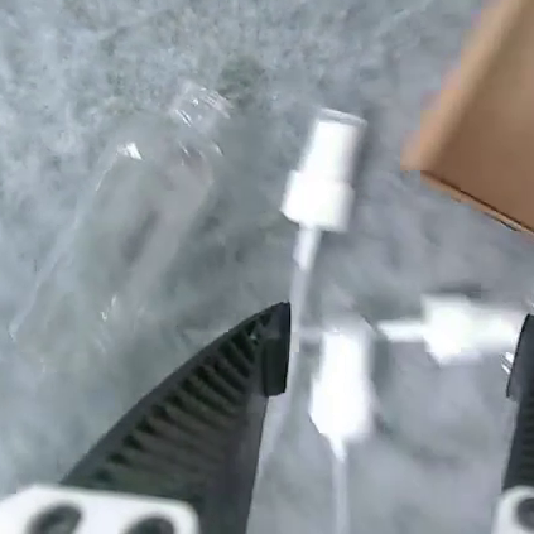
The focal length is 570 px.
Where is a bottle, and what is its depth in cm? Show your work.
Pixel: (155, 179)
Edge pixels: (40, 368), (211, 91)
Size in pixels = √((211 − 40)² + (368 − 91)²) = 326 px
Real size ≈ 13.5 cm
Distance = focal length × real size / size in pixels = 570 × 13.5 / 326 = 23.6 cm
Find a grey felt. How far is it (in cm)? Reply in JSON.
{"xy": [71, 29], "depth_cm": 21.7}
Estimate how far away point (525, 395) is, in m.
0.10
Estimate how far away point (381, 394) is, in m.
0.23
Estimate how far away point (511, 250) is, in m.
0.22
